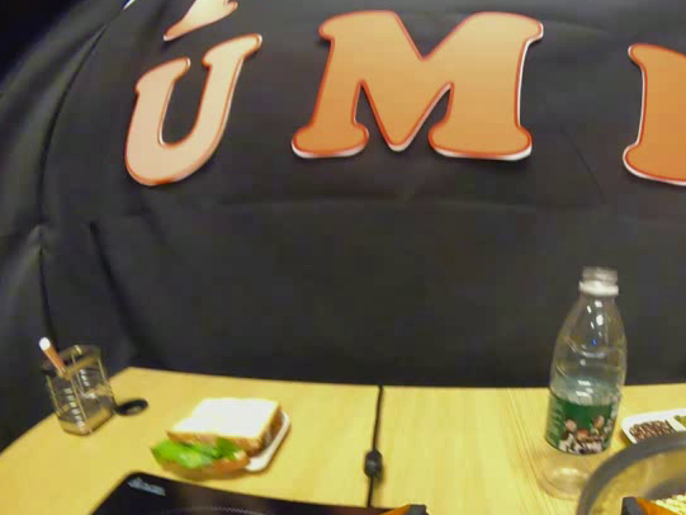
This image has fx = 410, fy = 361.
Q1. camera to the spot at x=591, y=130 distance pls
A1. 0.484 m

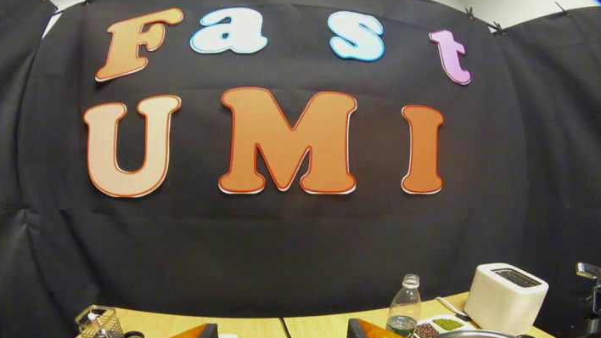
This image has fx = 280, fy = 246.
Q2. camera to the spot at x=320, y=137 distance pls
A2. 0.680 m

